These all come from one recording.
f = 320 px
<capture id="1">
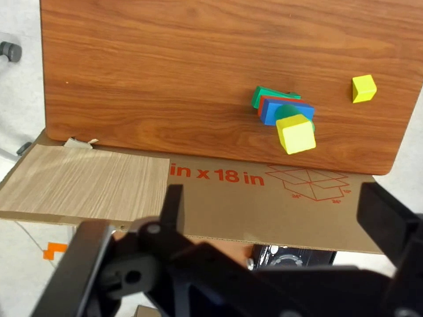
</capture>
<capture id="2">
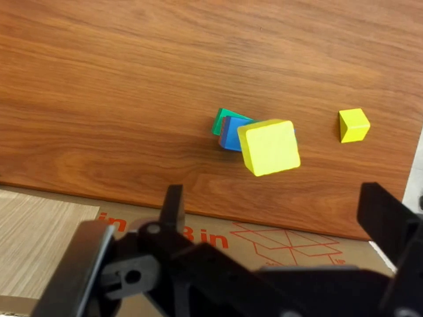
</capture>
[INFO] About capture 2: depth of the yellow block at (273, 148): 198 mm
